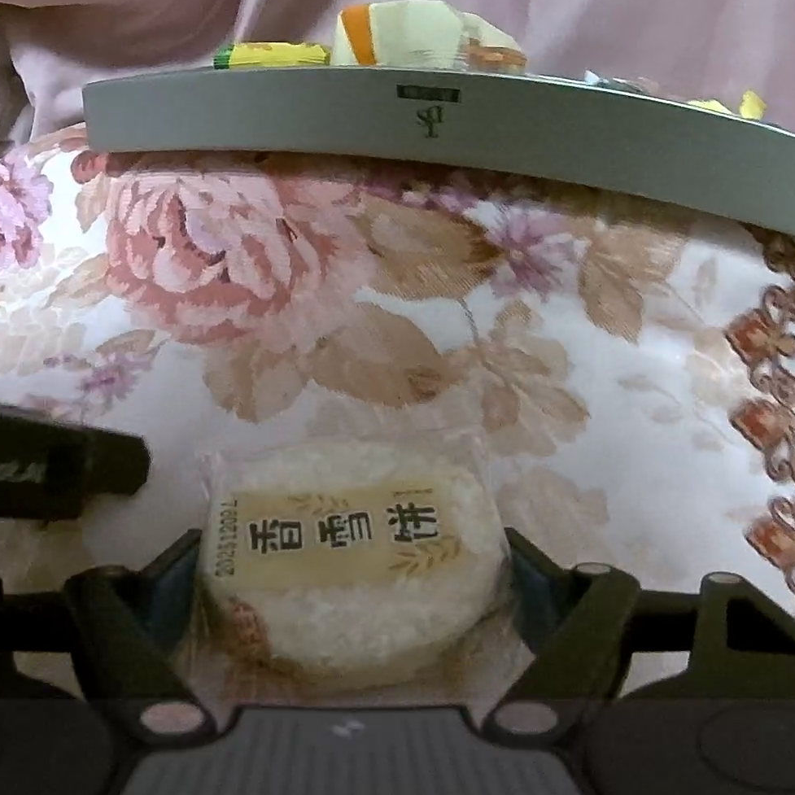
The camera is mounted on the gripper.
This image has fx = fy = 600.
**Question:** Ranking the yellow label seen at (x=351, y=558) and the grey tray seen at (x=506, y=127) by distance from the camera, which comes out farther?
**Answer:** grey tray

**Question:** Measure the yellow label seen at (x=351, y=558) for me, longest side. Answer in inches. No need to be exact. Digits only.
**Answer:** 2

